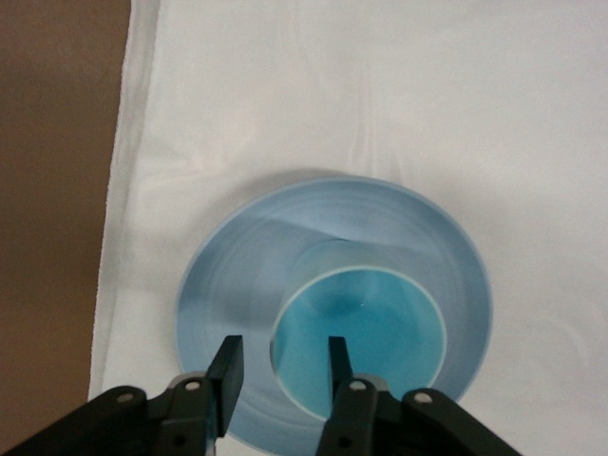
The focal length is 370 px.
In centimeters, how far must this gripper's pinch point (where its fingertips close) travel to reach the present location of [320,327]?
6.5

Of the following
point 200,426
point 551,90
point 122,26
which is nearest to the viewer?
point 200,426

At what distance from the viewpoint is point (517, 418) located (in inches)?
11.23

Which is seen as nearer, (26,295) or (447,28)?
(447,28)

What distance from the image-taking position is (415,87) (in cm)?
21.2

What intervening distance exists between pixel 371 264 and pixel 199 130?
0.401 feet

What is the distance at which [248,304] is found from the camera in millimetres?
236

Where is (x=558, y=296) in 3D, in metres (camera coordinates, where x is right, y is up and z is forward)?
(0.177, -0.046, 0.258)

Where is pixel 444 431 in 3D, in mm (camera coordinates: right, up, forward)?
(36, -52, 95)

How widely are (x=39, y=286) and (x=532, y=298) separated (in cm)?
32.8

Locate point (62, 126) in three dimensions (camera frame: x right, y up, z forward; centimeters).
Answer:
(-13.9, 6.0, 20.7)

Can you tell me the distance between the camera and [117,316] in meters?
0.239

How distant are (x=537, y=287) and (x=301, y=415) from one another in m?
0.188

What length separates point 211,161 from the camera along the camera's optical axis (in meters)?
0.215

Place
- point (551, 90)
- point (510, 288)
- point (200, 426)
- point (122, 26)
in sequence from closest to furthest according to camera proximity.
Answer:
point (200, 426) → point (122, 26) → point (551, 90) → point (510, 288)

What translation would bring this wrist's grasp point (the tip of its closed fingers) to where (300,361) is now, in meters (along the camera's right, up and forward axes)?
(0.007, -0.002, 0.018)

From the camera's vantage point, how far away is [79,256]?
227 millimetres

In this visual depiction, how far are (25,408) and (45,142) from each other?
185 millimetres

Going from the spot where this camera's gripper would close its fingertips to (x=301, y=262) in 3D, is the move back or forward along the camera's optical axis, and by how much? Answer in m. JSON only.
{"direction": "forward", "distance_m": 0.058}

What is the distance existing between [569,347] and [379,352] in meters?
0.170

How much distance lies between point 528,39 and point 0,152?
0.309 meters

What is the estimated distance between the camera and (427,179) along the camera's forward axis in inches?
8.94

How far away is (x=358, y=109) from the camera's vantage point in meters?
0.213

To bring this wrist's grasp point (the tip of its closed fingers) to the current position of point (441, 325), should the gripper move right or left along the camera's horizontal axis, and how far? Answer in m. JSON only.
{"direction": "right", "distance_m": 0.073}

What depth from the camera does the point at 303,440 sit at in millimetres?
258

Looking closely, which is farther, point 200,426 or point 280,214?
point 280,214
